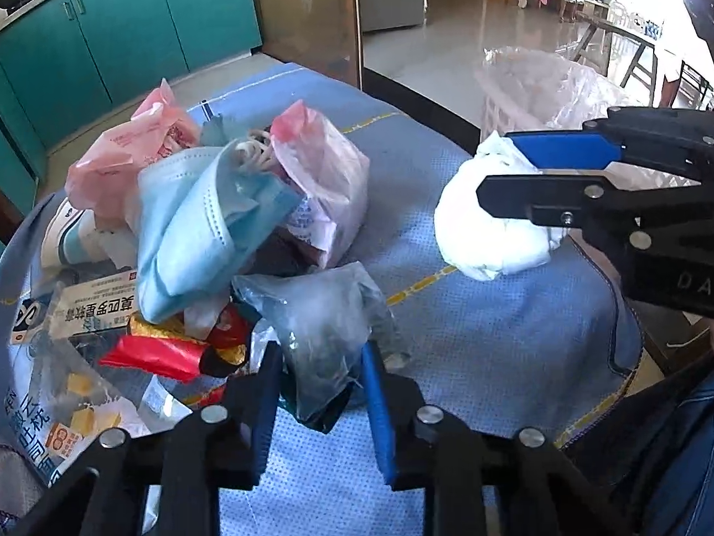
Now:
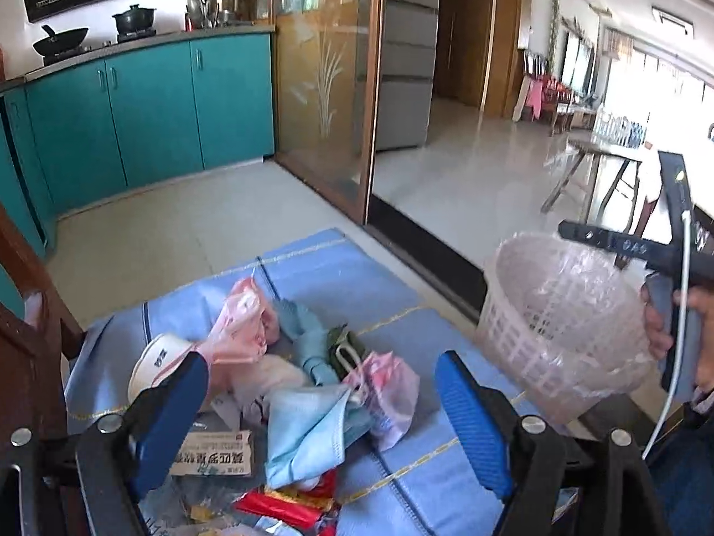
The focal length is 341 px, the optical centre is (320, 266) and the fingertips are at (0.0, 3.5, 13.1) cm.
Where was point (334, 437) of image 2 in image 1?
[207, 207]
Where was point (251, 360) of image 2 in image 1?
[133, 162]
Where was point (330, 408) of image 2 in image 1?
[202, 170]
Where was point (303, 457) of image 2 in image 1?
[170, 251]
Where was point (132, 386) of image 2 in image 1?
[43, 252]
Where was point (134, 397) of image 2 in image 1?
[45, 261]
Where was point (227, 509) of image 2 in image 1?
[109, 377]
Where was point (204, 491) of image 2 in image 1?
[89, 355]
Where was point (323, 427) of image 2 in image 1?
[192, 197]
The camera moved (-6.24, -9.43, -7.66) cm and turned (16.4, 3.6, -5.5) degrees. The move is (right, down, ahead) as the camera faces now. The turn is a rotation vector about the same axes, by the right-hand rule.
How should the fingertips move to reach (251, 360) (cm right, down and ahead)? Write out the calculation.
Same point in image 1: (133, 162)
Lens distortion: too large to triangulate
Estimated depth ≈ 25.2 cm
Right of the camera ≈ -5.3 cm
Down from the camera ≈ 7.3 cm
Offset = (right, down, depth) - fingertips = (-5.3, 7.3, 25.2) - (0.0, 3.5, 13.1) = (-5.3, 3.8, 12.1) cm
Would closing now pinch that exact spot? no
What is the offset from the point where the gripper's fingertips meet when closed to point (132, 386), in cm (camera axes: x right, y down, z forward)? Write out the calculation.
Same point in image 1: (43, 252)
Lens distortion: too large to triangulate
Estimated depth ≈ 27.3 cm
Right of the camera ≈ -17.8 cm
Down from the camera ≈ 11.4 cm
Offset = (right, down, depth) - fingertips = (-17.8, 11.4, 27.3) - (0.0, 3.5, 13.1) = (-17.8, 7.9, 14.2) cm
Would closing now pinch that exact spot? no
